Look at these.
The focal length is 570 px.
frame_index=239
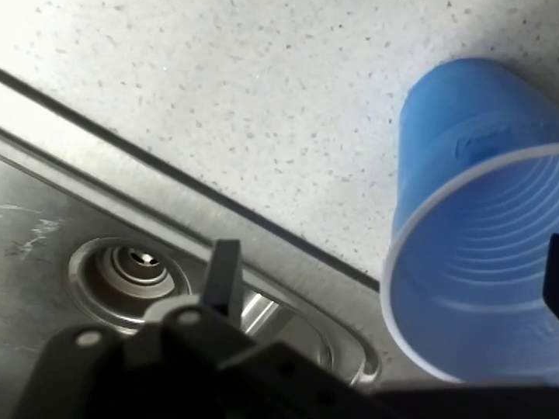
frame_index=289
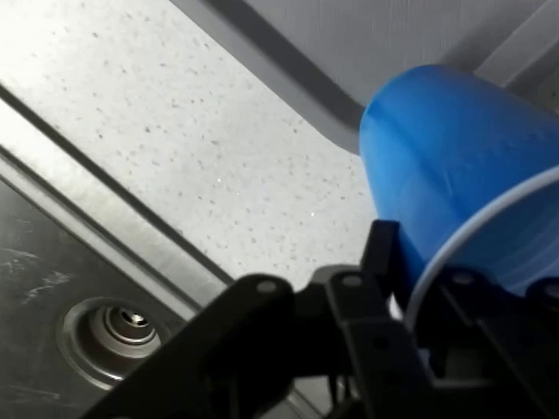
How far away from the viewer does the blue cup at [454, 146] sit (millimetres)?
Depth: 148 millimetres.
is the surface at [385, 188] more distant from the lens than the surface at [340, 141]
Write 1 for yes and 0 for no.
0
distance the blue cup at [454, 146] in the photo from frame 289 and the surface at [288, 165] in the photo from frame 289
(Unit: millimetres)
162 millimetres or so.
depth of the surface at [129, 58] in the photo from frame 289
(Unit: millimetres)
Close to 290 millimetres.
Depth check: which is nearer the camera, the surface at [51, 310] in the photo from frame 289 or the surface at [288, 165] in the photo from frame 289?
The surface at [288, 165] in the photo from frame 289 is nearer.
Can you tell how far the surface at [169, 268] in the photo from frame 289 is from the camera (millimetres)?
I'd say 343 millimetres.
